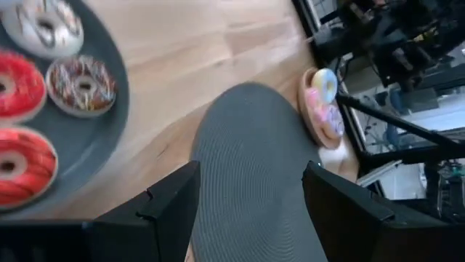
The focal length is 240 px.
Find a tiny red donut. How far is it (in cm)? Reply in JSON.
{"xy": [27, 153], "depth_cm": 15.2}
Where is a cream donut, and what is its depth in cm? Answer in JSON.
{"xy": [325, 79], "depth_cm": 55.9}
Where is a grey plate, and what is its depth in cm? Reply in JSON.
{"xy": [84, 138], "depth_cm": 19.4}
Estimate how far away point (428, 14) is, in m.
0.424
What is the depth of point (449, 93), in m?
2.996
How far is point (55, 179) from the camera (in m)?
0.174
